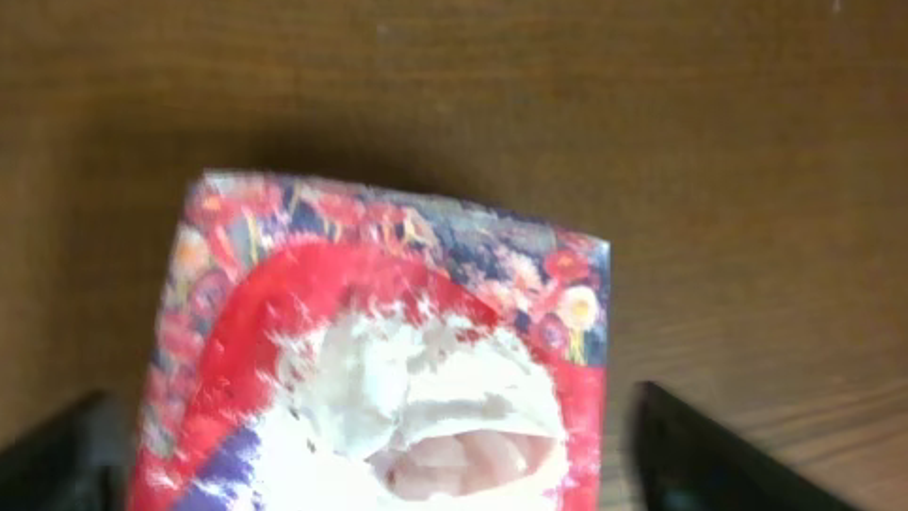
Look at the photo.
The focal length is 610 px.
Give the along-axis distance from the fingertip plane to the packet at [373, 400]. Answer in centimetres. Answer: 4.3
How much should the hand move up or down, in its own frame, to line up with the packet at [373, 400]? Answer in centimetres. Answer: 3.8 down
